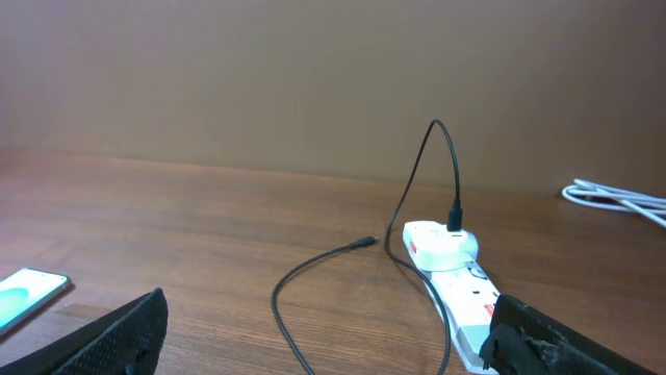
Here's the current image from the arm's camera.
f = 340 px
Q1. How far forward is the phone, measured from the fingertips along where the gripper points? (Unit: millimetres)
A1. About 199 mm.

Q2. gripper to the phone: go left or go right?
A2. Left.

